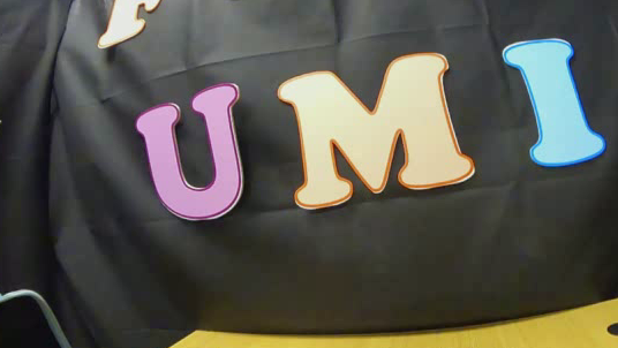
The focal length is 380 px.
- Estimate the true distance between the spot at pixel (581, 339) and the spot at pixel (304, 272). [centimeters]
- Approx. 58.4 centimeters.
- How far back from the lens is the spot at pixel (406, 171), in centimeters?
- Approx. 70.8 centimeters.
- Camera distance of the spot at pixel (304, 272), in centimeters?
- Approx. 75.9 centimeters.
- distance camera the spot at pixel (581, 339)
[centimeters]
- Approx. 46.9 centimeters.
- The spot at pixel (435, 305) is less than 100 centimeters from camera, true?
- Yes.
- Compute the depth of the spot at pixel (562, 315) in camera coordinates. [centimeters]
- Approx. 58.0 centimeters.
